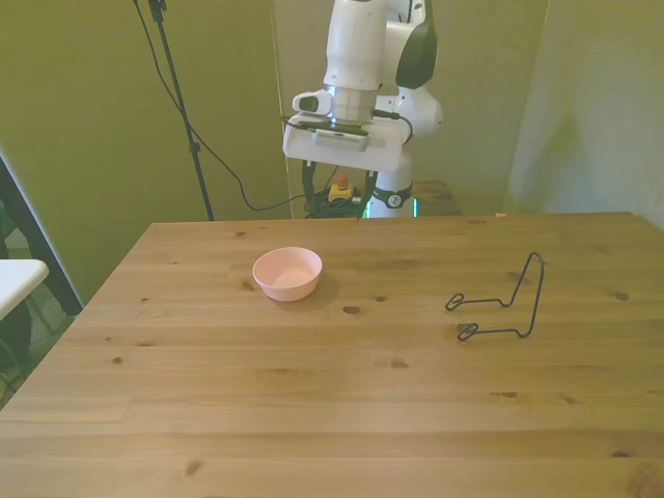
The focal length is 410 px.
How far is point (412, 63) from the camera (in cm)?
65.6
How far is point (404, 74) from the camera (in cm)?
67.0
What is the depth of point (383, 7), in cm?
58.1
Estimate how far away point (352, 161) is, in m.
0.685
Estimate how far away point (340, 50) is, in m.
0.593
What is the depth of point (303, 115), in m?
0.658
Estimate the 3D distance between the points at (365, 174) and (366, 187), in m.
0.022
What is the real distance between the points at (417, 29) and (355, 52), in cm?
14.0
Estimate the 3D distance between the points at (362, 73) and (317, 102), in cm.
8.0
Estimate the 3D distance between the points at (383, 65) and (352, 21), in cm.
11.2
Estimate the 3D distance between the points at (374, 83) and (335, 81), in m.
0.059
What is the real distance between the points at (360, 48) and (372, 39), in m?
0.021
